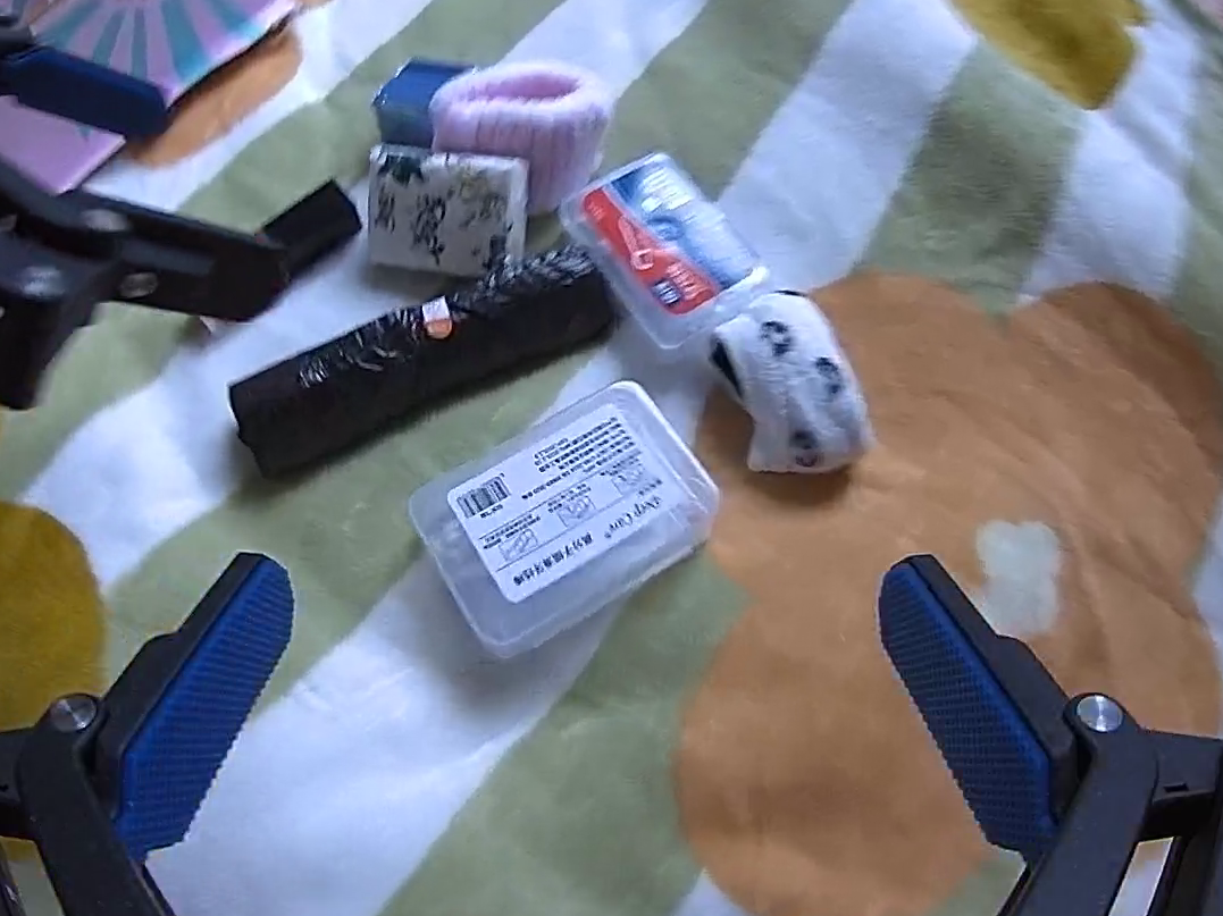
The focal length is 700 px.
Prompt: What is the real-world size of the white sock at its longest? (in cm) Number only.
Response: 6.6

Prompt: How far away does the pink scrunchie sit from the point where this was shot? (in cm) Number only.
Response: 25.9

